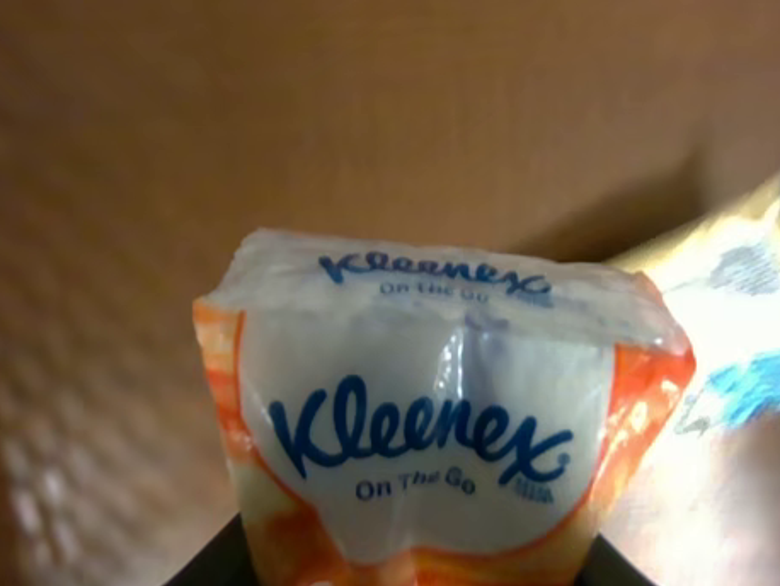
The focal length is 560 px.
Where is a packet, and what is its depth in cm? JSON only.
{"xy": [726, 266], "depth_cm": 31.6}
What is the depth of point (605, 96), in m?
0.335
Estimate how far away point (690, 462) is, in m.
0.388
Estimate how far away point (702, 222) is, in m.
0.326
